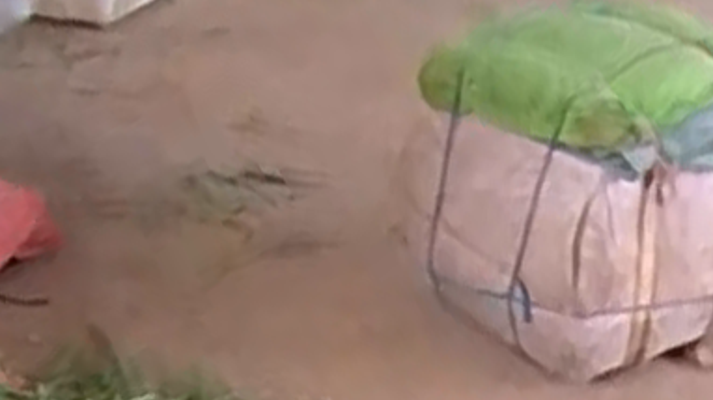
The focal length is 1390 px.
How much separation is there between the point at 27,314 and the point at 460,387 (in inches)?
21.73

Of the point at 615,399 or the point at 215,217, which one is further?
the point at 215,217

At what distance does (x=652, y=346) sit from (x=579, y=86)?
32.8 centimetres

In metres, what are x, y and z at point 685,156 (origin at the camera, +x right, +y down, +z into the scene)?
(0.379, -0.050, 1.614)

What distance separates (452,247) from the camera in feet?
5.586

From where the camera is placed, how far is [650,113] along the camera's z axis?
158.4cm

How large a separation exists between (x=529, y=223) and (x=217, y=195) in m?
0.626

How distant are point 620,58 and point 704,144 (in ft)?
0.460

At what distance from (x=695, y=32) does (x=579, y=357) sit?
1.456 ft

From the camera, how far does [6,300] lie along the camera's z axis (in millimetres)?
1703

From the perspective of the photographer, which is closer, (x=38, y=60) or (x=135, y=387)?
(x=135, y=387)

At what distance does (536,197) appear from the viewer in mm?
1622

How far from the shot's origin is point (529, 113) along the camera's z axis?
167.4 cm

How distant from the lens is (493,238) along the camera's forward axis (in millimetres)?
1665

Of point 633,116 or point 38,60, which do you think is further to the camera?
point 38,60

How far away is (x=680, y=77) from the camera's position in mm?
1649

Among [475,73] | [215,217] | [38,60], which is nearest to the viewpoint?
[475,73]

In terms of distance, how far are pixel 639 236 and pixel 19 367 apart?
2.405ft

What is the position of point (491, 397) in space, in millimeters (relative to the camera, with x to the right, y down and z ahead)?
(160, 232, 1638)

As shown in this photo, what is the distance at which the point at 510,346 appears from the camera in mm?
1647

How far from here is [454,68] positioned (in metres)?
1.685

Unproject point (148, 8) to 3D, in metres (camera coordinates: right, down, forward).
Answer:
(-0.437, -0.402, 2.917)

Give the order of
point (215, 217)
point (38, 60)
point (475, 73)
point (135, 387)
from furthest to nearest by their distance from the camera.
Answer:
point (38, 60), point (215, 217), point (475, 73), point (135, 387)
